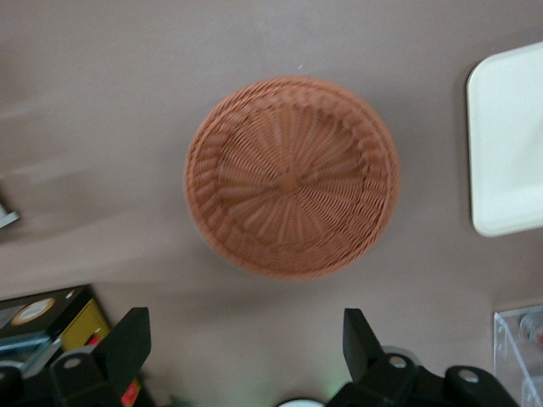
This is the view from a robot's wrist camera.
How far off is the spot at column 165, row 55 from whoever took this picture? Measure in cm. 44 centimeters
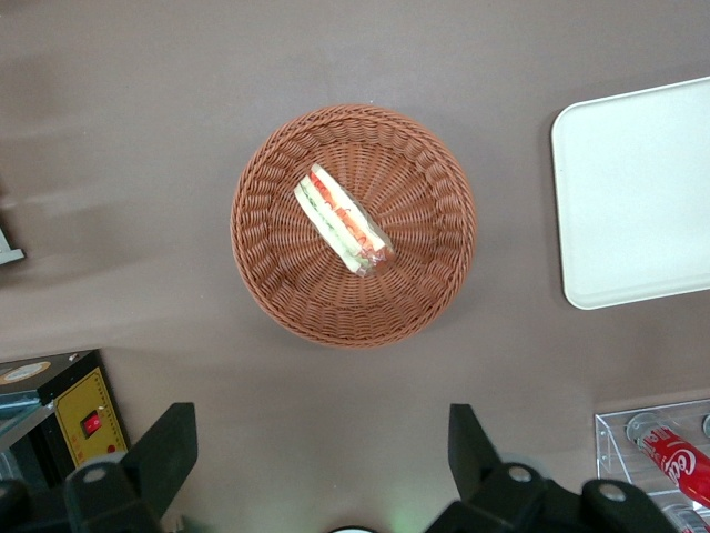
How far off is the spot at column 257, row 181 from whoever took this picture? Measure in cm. 51 centimeters
